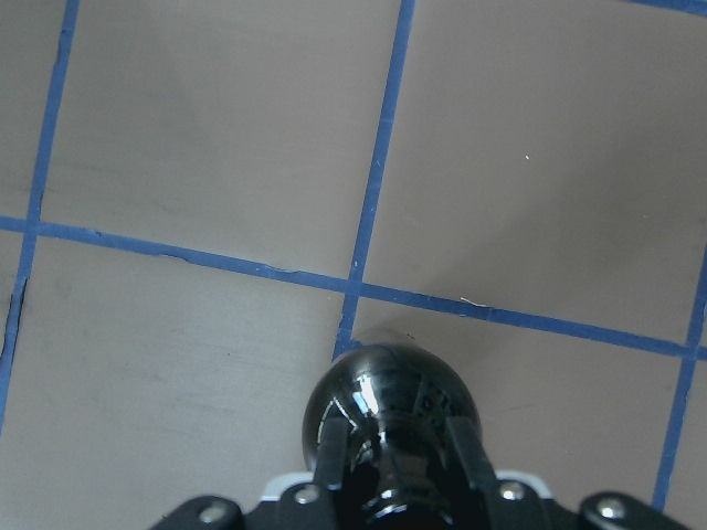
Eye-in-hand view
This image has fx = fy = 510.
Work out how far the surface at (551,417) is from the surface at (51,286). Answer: 37.6 cm
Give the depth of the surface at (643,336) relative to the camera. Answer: 35.9 cm
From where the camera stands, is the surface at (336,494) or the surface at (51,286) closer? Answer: The surface at (336,494)
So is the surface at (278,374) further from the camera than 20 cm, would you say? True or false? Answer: True
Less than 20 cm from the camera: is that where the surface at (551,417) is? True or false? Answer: False
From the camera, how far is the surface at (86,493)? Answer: 37.7 cm
